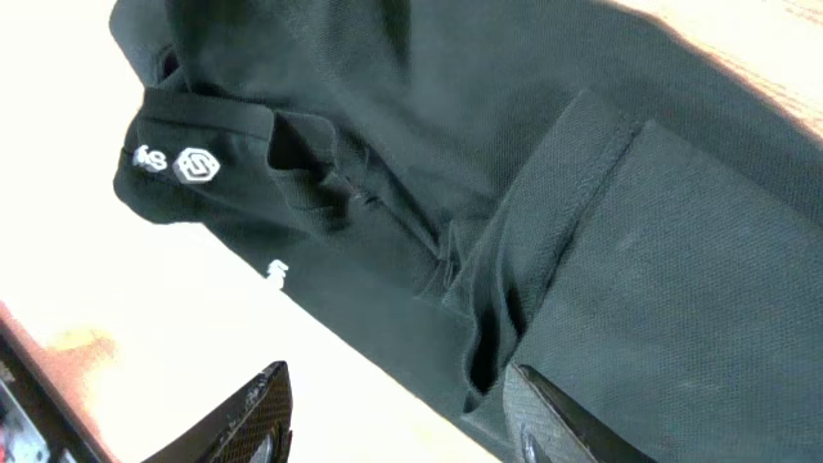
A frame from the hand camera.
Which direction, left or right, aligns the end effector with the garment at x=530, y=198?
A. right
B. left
A
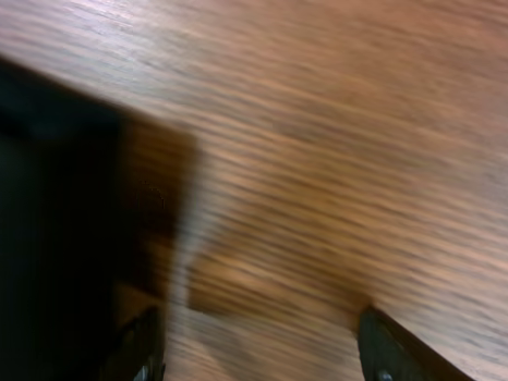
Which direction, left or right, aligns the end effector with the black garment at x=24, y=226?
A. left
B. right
A
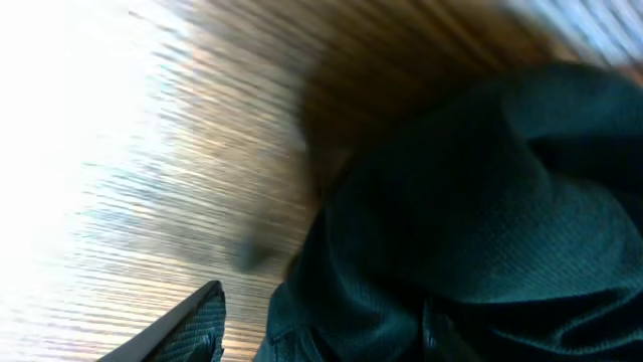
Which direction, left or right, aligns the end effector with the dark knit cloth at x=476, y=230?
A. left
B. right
B
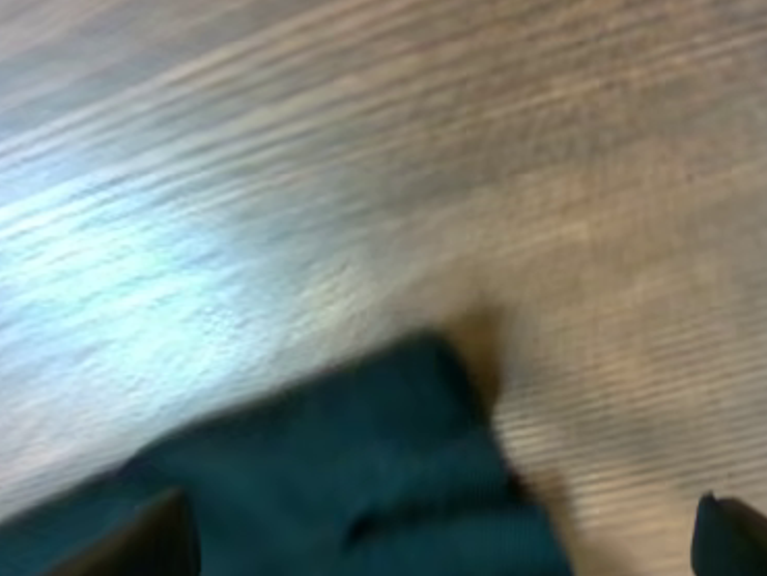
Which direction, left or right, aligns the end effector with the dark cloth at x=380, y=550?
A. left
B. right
A
